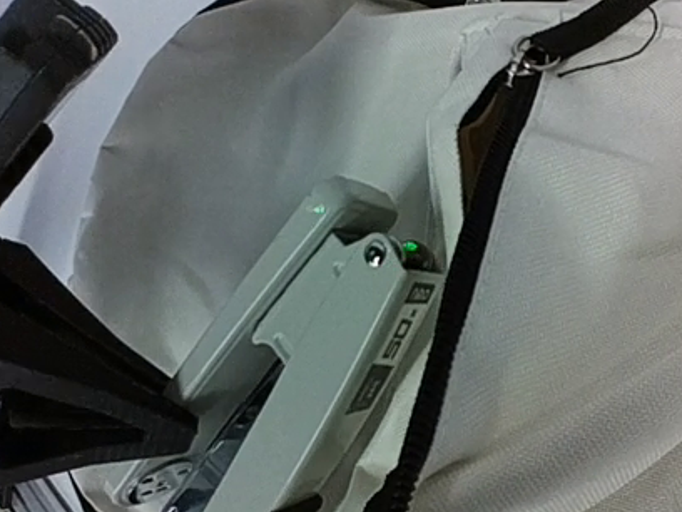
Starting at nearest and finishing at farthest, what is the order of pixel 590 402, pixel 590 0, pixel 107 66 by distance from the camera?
pixel 590 402
pixel 590 0
pixel 107 66

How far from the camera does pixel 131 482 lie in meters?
0.185

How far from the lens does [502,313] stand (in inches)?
5.92

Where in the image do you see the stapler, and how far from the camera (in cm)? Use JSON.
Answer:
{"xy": [300, 365], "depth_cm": 15.3}

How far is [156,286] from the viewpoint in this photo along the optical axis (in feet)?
0.853

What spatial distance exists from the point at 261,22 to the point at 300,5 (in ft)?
0.068

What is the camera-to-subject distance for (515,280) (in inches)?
5.95

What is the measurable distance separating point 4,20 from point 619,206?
156 millimetres

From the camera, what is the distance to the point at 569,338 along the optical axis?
14.3cm

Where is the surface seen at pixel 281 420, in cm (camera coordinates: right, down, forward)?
(-1.7, 4.5, 15.4)

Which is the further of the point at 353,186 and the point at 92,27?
the point at 353,186

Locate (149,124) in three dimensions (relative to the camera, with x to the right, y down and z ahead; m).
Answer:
(-0.094, -0.064, 0.267)

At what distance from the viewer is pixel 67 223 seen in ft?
1.629

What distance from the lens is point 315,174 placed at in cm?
22.0

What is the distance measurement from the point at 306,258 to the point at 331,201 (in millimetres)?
17

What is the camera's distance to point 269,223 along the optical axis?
233mm

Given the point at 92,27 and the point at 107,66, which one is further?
the point at 107,66

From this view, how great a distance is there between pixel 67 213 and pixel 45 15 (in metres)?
0.441
